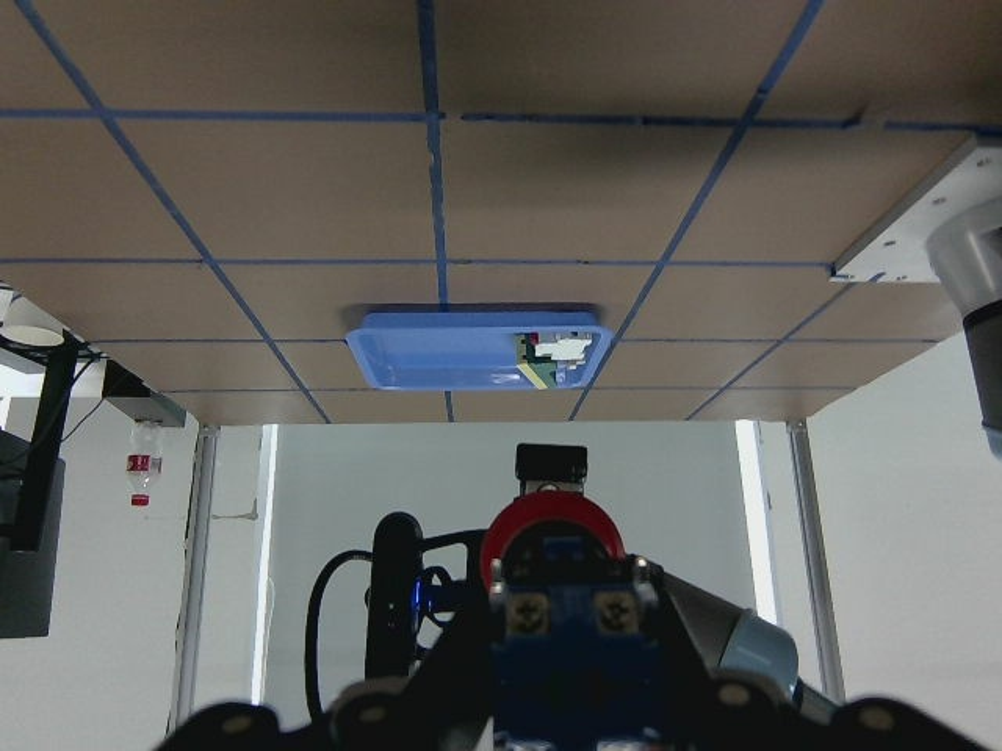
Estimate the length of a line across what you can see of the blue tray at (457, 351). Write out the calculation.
True size ≈ 33.1 cm
Edge pixels: (353, 351), (605, 351)
Apparent size = 605 - 353 = 252 px
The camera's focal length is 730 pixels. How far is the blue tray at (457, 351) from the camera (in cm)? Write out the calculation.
Depth = focal length × true size / apparent size = 730 × 33.1 / 252 = 95.9 cm
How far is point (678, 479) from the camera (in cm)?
250.4
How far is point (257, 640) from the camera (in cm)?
236.9
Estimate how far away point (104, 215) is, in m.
0.660
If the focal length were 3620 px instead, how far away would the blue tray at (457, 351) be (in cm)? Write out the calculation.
Depth = focal length × true size / apparent size = 3620 × 33.1 / 252 = 475.5 cm
